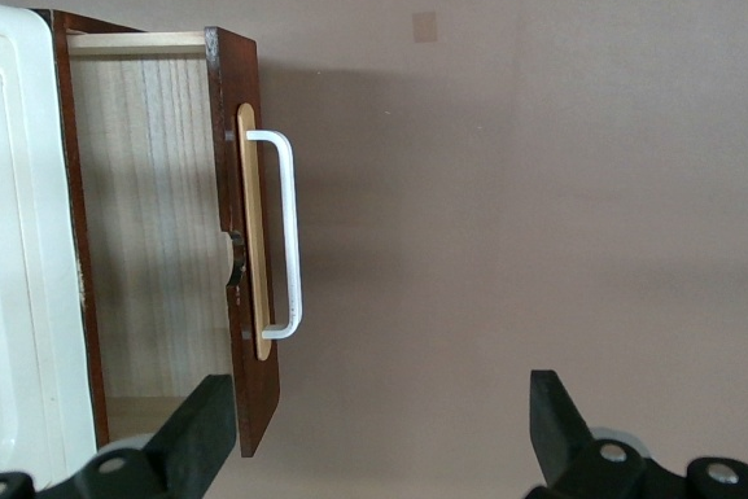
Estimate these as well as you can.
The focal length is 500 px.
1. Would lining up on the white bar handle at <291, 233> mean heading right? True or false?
False
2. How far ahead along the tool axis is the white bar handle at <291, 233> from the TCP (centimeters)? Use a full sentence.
Ignoring sideways offset, the white bar handle at <291, 233> is ahead of the fingertips along the approach axis by 23.7 centimeters.
